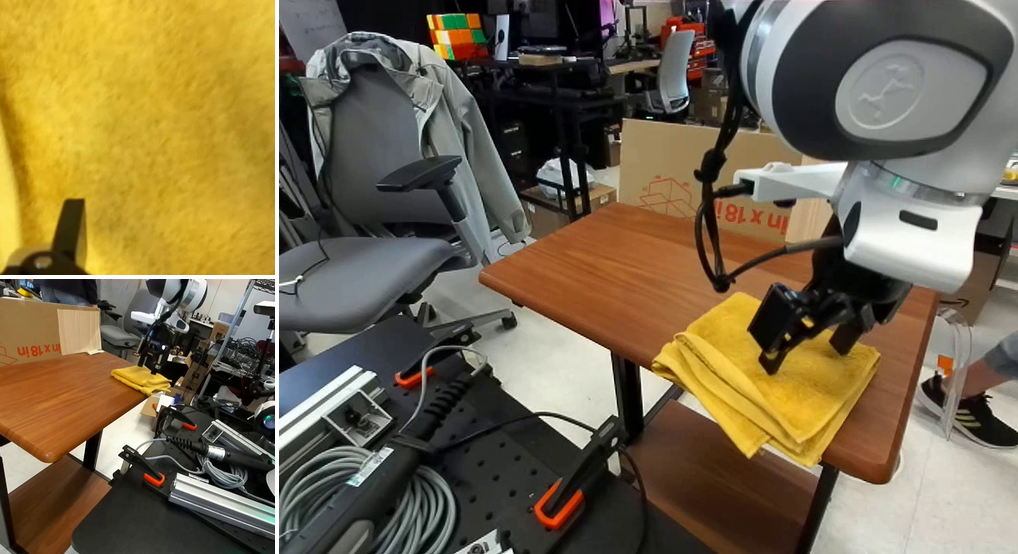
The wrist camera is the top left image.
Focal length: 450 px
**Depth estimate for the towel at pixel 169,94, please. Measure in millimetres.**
Roughly 179 mm

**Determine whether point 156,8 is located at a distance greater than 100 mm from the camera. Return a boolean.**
True

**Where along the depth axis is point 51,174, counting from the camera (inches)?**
Roughly 7.1 in

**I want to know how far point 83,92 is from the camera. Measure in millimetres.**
Roughly 180 mm

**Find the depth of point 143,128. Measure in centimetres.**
Roughly 17.9 cm

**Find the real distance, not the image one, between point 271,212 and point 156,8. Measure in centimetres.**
Roughly 9.2 cm

